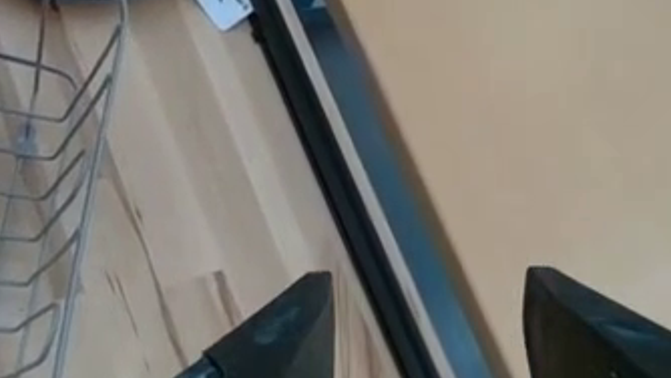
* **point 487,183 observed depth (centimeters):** 59.2
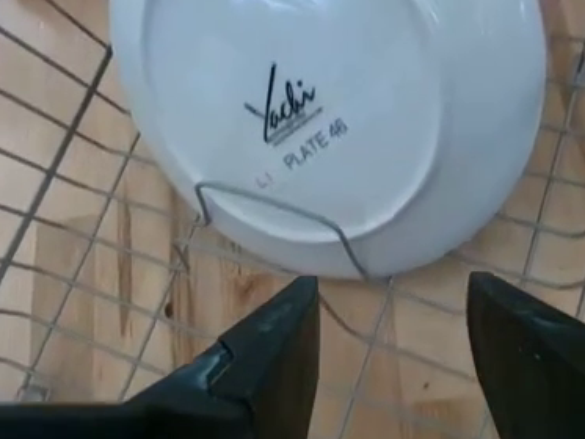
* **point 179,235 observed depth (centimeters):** 31.8
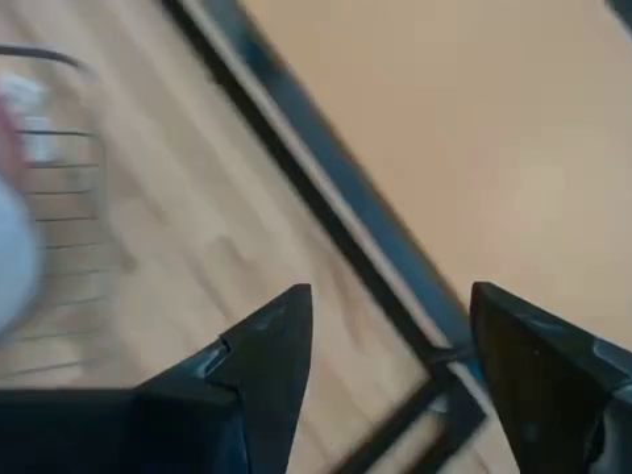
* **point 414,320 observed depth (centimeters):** 49.8
